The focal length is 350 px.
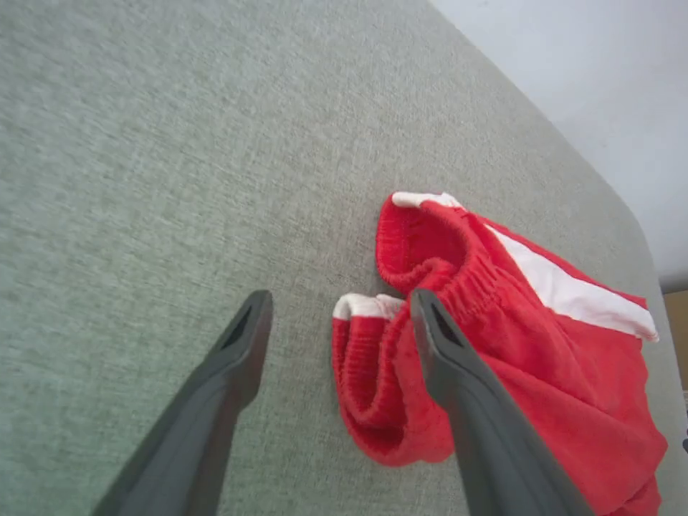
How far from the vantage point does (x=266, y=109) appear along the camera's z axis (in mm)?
153

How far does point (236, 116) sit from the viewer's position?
0.144 metres

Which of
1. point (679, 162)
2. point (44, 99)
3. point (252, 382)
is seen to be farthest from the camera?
point (679, 162)

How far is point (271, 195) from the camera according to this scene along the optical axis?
145 millimetres

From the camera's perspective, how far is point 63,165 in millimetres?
109

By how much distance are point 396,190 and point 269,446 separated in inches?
5.03

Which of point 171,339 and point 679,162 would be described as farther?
point 679,162

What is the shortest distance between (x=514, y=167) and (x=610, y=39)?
13.86 inches

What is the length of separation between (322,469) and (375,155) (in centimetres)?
14.3

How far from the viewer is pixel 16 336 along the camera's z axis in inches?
3.85

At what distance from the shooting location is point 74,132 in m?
0.112

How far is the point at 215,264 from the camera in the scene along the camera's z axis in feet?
0.421

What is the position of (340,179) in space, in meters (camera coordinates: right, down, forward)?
(-0.002, -0.037, 0.165)

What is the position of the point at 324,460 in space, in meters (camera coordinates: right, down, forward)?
(-0.008, 0.077, 0.136)

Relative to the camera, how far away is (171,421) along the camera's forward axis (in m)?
0.063

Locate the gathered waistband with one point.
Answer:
[442,264]

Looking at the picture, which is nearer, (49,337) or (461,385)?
(461,385)

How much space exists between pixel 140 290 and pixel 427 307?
3.55 inches
